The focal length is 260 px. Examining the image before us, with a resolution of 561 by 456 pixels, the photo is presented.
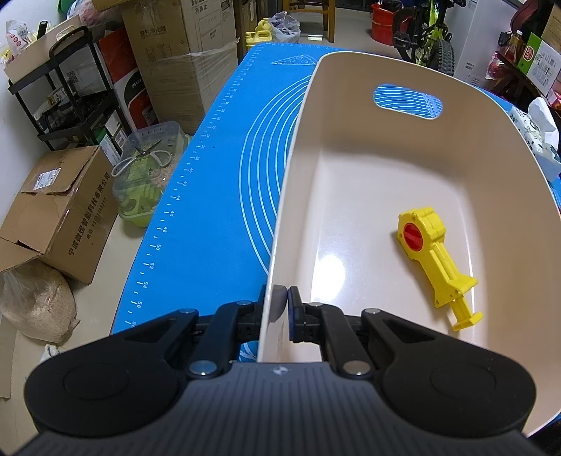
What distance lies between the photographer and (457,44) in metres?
0.940

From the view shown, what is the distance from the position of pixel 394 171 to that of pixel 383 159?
0.83 inches

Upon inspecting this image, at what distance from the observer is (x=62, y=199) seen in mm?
558

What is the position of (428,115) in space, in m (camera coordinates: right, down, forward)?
(0.235, -0.180, 0.345)

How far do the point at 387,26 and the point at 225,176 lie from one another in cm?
209.2

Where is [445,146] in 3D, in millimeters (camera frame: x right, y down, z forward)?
(192, -97, 255)

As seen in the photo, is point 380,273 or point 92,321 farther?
point 92,321

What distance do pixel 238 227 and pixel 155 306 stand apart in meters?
0.108

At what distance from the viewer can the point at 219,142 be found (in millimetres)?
305

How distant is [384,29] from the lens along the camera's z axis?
1.488m

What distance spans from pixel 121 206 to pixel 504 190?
863 mm

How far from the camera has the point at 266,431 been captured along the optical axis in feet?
0.130

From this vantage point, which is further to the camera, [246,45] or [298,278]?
[246,45]

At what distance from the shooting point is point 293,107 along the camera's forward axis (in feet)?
1.125

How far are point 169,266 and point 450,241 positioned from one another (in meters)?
0.279

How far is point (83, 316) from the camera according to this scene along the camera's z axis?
61.2 cm

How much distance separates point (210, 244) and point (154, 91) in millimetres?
892

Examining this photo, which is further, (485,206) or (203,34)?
(203,34)

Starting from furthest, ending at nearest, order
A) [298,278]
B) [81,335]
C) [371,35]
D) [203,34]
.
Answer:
1. [371,35]
2. [203,34]
3. [81,335]
4. [298,278]

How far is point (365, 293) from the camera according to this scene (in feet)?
0.688

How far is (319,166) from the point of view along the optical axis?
0.902ft

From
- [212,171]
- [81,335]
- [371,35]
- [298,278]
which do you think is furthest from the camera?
[371,35]

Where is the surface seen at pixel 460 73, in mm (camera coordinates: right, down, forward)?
(1017, -882, 1036)
